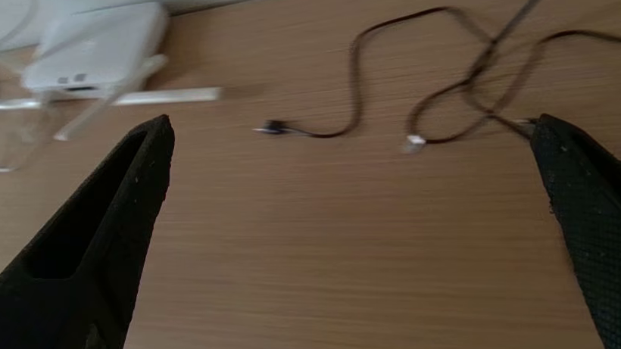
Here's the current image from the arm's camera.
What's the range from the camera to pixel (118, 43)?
60.9 centimetres
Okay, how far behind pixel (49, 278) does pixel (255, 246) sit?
37.4 centimetres
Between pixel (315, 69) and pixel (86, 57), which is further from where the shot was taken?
pixel (86, 57)
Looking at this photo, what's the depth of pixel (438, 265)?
37.6 centimetres
